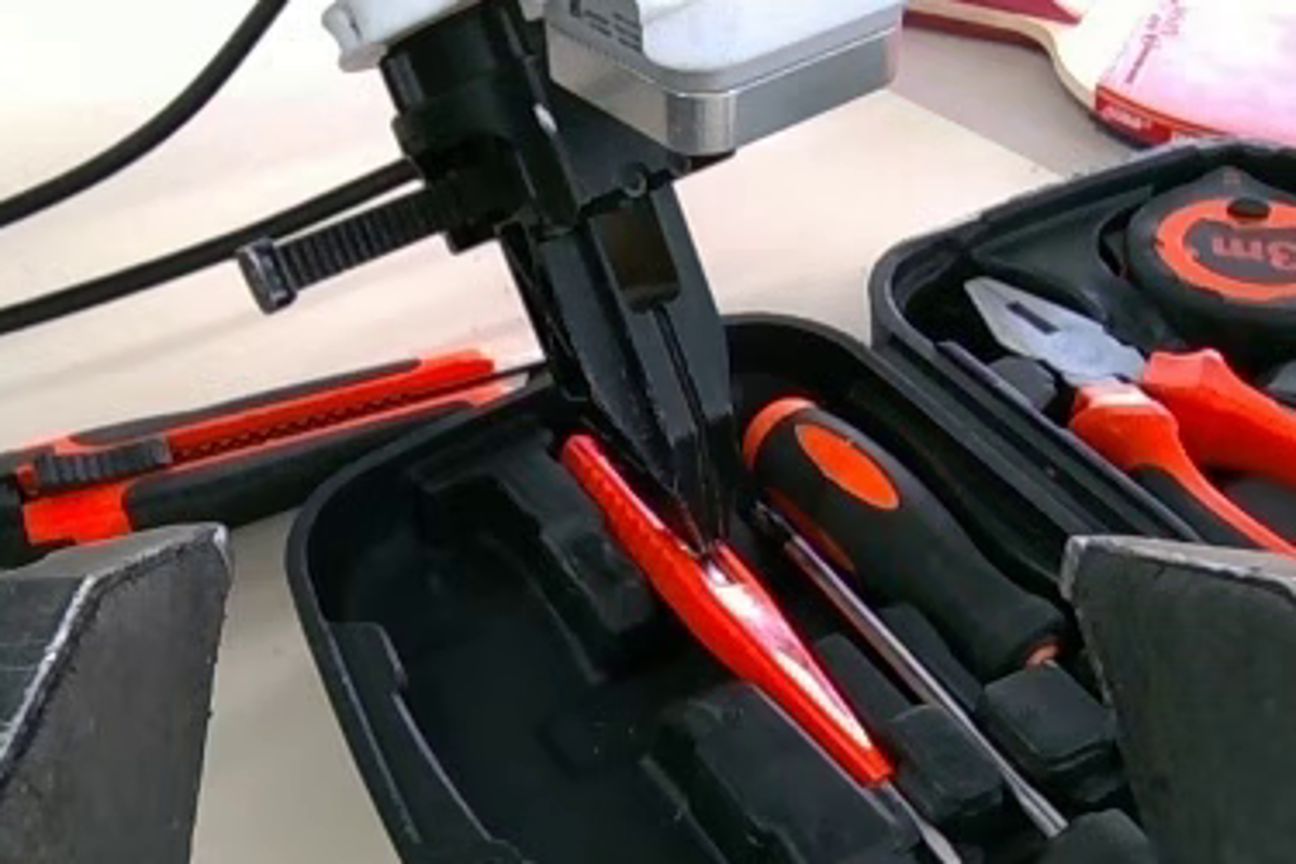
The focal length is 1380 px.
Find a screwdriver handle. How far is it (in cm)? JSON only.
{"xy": [841, 489], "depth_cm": 26.8}
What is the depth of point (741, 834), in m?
0.224
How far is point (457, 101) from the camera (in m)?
0.223
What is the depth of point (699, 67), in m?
0.171
